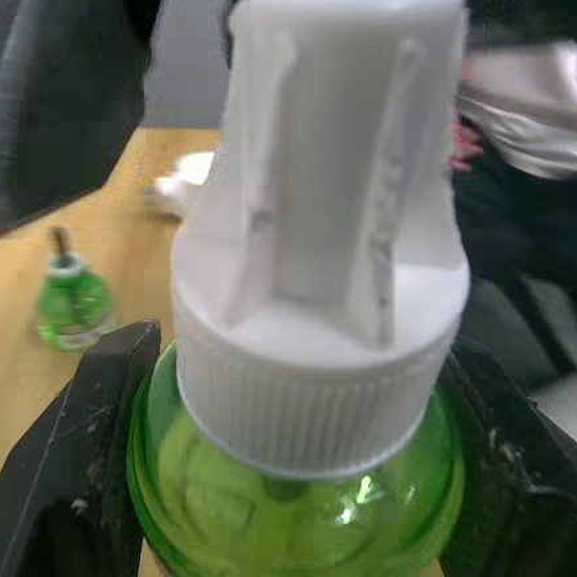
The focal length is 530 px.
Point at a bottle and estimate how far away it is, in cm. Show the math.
Position in the image: (74, 303)
Endpoints: (74, 253), (74, 350)
Size in pixels = 350 - 253 = 97 px
Actual size ≈ 5.8 cm
Distance from the camera = focal length * actual size / size in pixels = 530 * 5.8 / 97 = 31.7 cm
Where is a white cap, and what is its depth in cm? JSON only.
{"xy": [359, 327], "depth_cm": 5.3}
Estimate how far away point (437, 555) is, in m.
0.07
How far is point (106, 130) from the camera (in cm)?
7.1
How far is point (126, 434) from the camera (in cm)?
6.5
